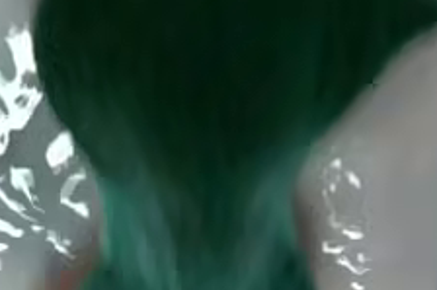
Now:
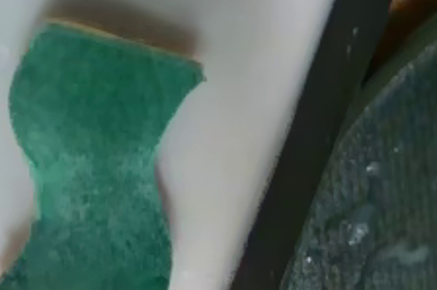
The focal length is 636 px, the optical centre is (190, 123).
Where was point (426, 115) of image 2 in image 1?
out of view
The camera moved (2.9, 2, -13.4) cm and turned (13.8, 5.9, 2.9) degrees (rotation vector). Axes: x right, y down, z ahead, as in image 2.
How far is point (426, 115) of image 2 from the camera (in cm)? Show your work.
Match in image 1: out of view, so can't triangulate
Depth: about 28.4 cm
